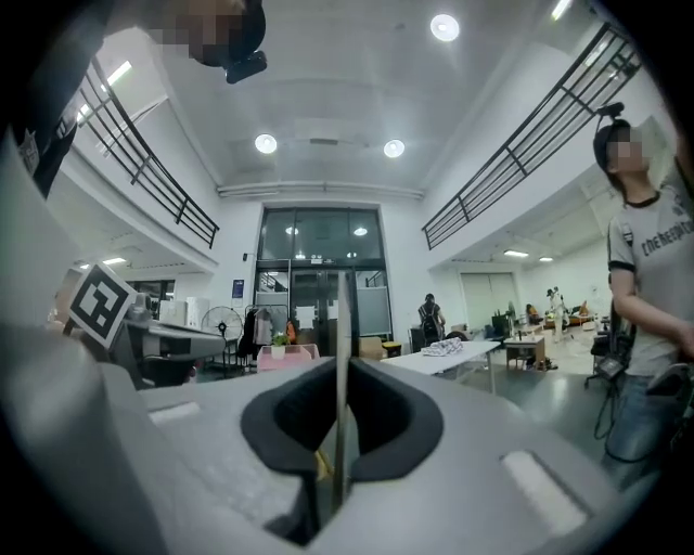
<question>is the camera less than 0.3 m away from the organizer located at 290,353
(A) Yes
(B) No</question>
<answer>(B)</answer>
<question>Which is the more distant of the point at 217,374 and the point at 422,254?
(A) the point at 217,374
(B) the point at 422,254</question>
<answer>(B)</answer>
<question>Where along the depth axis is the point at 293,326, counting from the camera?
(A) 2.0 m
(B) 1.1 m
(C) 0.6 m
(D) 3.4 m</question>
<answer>(D)</answer>
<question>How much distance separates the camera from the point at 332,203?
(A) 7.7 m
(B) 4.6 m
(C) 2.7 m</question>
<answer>(B)</answer>
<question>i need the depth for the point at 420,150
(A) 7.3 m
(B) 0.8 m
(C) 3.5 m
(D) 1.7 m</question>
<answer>(C)</answer>
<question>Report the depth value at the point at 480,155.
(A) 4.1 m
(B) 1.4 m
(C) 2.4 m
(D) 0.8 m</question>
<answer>(C)</answer>
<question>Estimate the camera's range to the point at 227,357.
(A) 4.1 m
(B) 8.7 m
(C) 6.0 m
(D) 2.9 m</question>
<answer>(D)</answer>
